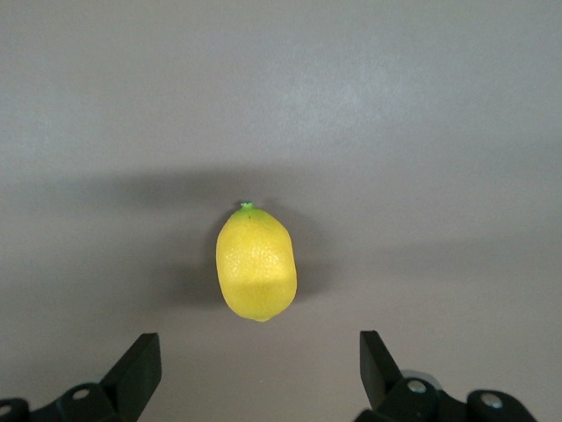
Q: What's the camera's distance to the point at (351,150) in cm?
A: ~27.8 cm
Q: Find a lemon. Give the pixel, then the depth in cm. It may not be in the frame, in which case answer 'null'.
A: (255,263), 23.9 cm
